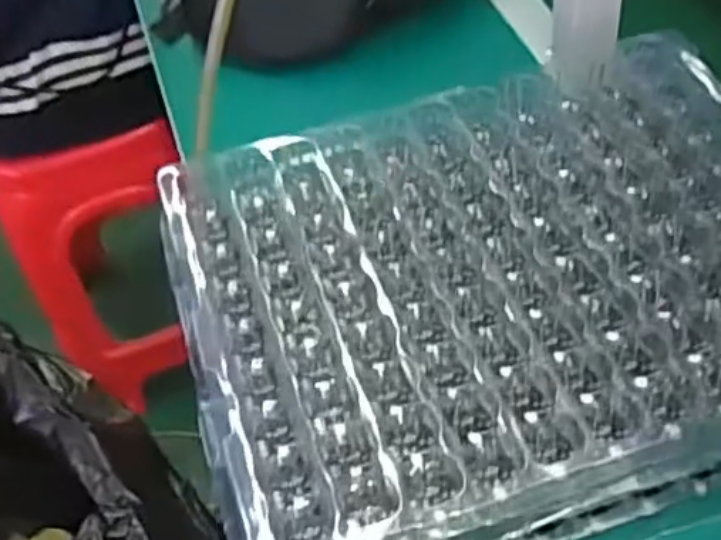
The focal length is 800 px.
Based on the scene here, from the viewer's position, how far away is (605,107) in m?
0.541

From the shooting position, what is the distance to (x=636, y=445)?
372 mm

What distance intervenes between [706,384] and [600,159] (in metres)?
0.173

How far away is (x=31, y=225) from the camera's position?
112.0 cm

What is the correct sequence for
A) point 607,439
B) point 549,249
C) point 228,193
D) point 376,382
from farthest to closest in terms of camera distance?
point 228,193
point 549,249
point 376,382
point 607,439

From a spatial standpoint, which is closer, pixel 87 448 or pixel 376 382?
pixel 376 382

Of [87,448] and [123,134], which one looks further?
[123,134]

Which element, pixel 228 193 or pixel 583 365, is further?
pixel 228 193

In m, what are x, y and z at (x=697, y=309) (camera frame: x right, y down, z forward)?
(0.183, 0.022, 0.420)

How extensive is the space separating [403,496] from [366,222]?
190mm

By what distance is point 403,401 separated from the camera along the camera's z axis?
41.1cm

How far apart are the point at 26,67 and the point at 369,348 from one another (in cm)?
73.9

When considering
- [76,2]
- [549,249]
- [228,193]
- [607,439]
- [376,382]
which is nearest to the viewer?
[607,439]

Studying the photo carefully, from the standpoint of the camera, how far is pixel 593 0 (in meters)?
0.595

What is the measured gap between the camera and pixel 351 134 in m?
0.547

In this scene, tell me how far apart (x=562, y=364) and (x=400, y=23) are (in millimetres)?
398

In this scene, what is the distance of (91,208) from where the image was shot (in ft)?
3.731

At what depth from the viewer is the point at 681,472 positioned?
0.368m

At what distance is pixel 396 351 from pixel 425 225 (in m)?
0.098

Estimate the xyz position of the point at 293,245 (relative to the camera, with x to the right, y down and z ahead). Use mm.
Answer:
(-38, -11, 502)

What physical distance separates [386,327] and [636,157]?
19.7 cm

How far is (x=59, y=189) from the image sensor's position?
43.65 inches

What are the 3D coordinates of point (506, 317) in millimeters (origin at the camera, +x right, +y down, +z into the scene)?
(83, 28, 442)
